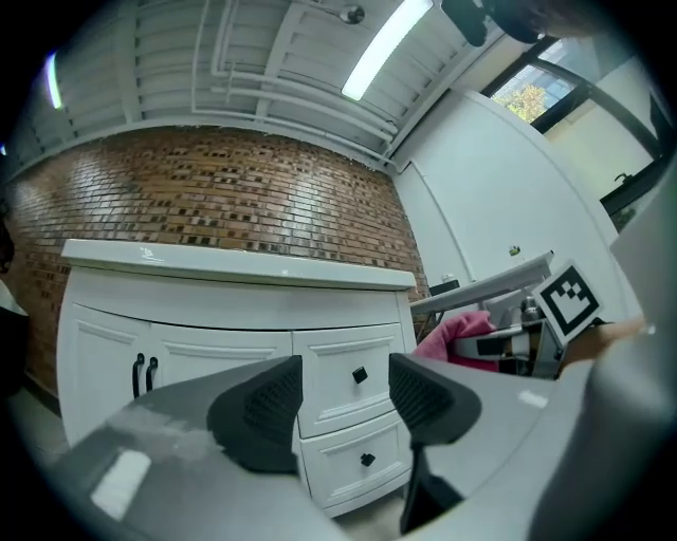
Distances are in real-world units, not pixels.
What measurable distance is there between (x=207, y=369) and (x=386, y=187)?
1790 mm

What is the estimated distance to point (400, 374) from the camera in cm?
7.8

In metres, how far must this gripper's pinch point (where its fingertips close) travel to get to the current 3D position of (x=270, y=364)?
0.058

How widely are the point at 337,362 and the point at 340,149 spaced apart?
6.166ft

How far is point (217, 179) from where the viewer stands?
0.812 metres

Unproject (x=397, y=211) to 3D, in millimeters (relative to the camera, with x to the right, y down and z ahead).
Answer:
(522, -569, 1395)

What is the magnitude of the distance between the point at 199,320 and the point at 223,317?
48mm

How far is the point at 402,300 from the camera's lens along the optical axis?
0.443 m

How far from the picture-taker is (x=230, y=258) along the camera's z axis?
26.1 cm

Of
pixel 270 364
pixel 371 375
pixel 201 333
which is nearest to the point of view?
pixel 270 364

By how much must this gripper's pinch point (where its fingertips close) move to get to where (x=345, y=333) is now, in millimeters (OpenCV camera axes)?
(1, 81, 227)

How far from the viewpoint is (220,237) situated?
730 millimetres

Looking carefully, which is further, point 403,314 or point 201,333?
point 403,314

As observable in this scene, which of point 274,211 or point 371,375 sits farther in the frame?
point 274,211

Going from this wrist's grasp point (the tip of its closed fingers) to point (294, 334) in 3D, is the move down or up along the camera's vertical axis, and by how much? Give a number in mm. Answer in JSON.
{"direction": "down", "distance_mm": 69}

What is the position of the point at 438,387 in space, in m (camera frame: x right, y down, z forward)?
(0.039, 0.046, 0.050)

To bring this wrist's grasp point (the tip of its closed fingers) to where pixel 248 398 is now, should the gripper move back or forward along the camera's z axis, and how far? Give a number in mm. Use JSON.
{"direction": "back", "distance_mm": 64}

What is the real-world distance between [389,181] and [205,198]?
1674 millimetres

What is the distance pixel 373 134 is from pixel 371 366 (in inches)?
88.08

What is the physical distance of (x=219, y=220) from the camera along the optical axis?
2.463 ft

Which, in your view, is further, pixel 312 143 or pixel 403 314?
pixel 312 143

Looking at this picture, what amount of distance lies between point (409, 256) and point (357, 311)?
105.8 centimetres

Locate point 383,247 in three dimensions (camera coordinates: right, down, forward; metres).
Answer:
(0.315, -0.186, 1.165)

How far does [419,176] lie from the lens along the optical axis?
1289 mm

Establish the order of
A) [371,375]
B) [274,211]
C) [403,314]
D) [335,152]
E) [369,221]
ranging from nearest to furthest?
[371,375], [403,314], [274,211], [369,221], [335,152]

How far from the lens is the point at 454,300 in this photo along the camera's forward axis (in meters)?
0.576

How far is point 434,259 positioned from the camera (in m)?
1.153
